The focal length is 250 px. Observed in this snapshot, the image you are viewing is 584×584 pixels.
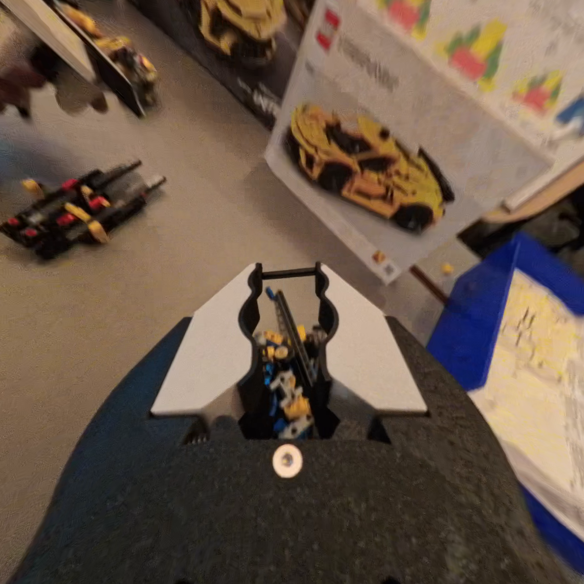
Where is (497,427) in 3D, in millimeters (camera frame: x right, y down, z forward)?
(183, 121, 219)

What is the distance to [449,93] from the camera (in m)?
0.215

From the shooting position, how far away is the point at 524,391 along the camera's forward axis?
255 millimetres

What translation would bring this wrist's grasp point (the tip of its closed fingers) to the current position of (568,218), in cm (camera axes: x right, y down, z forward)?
(181.1, -46.3, 144.9)

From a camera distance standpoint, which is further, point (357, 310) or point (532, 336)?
point (532, 336)

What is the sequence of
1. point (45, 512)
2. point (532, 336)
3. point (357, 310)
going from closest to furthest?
point (357, 310)
point (45, 512)
point (532, 336)

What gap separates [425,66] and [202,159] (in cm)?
26.8

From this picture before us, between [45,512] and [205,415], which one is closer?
[205,415]

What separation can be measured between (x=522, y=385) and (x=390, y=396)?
30.0 cm

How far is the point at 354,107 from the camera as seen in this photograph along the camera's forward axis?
26.4 cm

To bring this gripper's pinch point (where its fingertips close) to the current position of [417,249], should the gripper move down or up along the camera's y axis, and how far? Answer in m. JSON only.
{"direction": "up", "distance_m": 0.038}

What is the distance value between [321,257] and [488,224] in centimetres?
210.8

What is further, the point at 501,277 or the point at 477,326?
the point at 501,277

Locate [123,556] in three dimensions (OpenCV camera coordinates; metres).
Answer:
(-0.027, 0.042, 0.038)

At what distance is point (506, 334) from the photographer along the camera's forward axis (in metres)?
0.289

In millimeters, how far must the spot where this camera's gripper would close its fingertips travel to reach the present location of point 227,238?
164

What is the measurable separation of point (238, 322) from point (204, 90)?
1.597 ft

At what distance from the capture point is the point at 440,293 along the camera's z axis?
0.377 meters

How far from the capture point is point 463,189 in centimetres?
24.5

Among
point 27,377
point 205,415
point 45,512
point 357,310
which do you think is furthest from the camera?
point 27,377

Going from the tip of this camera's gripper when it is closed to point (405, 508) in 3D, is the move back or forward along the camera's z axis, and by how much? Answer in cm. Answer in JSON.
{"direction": "back", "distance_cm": 10.9}

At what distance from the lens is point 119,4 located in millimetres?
432

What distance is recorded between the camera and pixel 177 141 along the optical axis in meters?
0.333

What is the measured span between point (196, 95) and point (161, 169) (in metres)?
0.190

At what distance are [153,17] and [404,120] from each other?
0.508 metres

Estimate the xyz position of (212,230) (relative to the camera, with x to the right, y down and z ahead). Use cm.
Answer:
(-9.3, -7.3, 28.7)

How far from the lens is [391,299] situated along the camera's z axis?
1.100ft
